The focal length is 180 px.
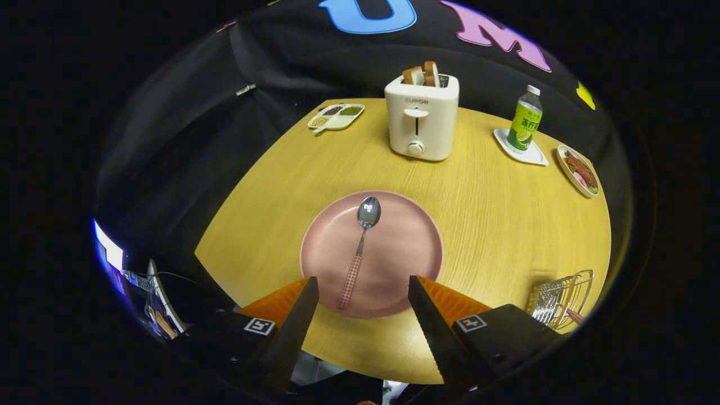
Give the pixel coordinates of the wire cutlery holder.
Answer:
(560, 298)

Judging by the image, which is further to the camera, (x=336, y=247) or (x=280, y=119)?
(x=280, y=119)

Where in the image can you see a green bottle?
[525, 118]

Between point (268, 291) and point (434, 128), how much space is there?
0.419m

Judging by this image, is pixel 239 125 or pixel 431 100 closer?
pixel 431 100

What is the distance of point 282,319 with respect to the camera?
3.02 inches

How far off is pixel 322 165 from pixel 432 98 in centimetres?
28.4

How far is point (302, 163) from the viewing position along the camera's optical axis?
0.423 metres

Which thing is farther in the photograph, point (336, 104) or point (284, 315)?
point (336, 104)

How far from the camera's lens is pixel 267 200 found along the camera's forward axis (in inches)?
14.69

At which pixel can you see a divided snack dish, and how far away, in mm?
(335, 116), 516 mm

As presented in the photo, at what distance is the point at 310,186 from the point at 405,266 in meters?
0.260

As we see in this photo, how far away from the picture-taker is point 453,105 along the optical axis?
0.729 feet

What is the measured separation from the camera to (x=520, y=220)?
0.236 metres

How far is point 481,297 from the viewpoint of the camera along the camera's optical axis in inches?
7.60

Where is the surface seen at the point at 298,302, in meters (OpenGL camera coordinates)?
(-0.042, -0.068, -0.098)

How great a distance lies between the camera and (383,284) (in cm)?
23.0

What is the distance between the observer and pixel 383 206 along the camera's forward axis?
29.4 centimetres

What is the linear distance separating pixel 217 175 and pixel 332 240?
0.821 metres

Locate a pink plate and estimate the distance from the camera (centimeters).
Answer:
(405, 236), 26.4 centimeters

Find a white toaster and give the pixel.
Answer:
[422,121]

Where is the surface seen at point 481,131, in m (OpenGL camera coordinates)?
(0.315, 0.244, -0.383)

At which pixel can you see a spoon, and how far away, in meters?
(360, 247), 0.266 meters
